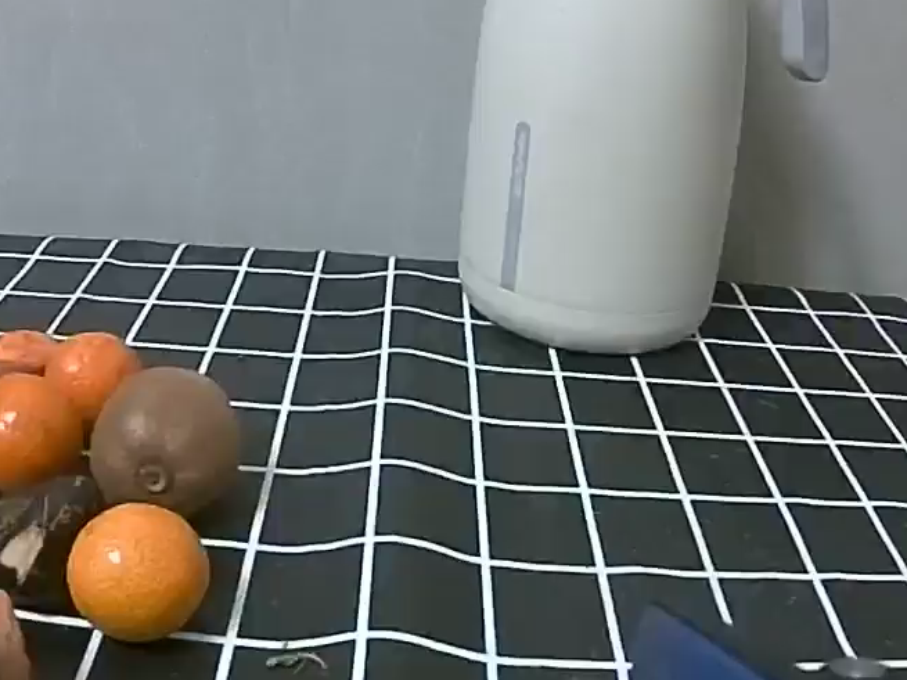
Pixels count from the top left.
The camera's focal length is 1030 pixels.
Question: need distance the kiwi @ (168, 431) to the orange @ (136, 569)
(Unit: cm)
Answer: roughly 6.4 centimeters

Question: need distance the white thermos jug @ (614, 32) to the dark brown wrinkled fruit @ (21, 538)
(Unit: cm)
Answer: roughly 31.1 centimeters

Question: Need the farther of the kiwi @ (168, 431) and the orange @ (136, 569) from the camera.
Answer: Looks like the kiwi.

